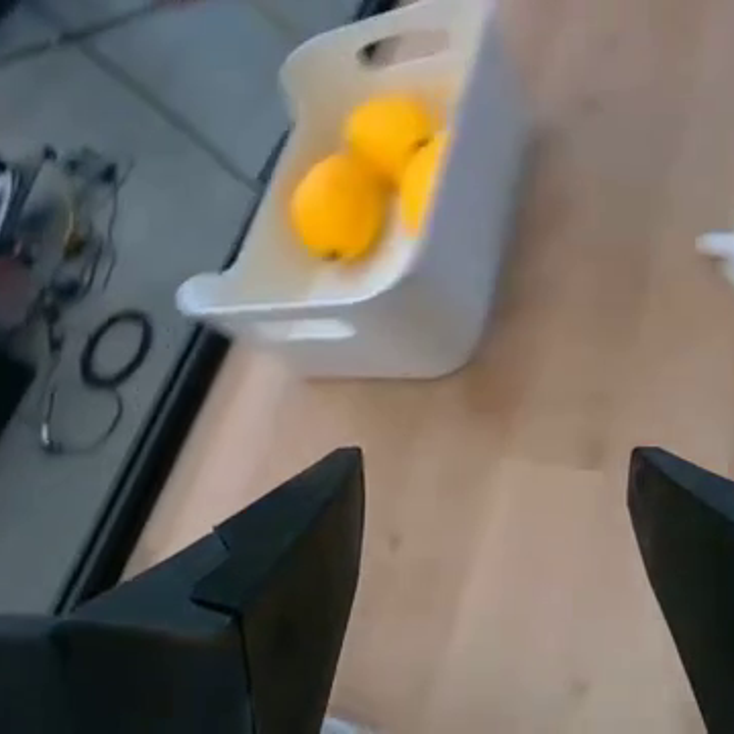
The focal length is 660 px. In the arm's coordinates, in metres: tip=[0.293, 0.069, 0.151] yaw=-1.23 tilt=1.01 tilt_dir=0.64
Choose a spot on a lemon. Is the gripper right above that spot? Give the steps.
Lemon: pixel (337, 202)
Where the gripper would land: (660, 660)
Offset right in the picture ≈ -0.126 m
Offset up in the picture ≈ 0.240 m
Picture right, in the arm's axes = (cos(yaw), sin(yaw)) = (cos(-1.23), sin(-1.23)) = (0.334, -0.942)
Picture up, in the arm's axes = (-sin(yaw), cos(yaw)) = (0.942, 0.334)
Move = offset right × picture right + offset up × picture up = -0.126 × (0.334, -0.942) + 0.240 × (0.942, 0.334) = (0.184, 0.199) m
Target = tip + move = (0.293, 0.069) + (0.184, 0.199) = (0.477, 0.268) m
Distance to move = √(0.184² + 0.199²) = 0.271 m
Lined up (within 0.02 m)? 0.271 ≥ 0.02, so no
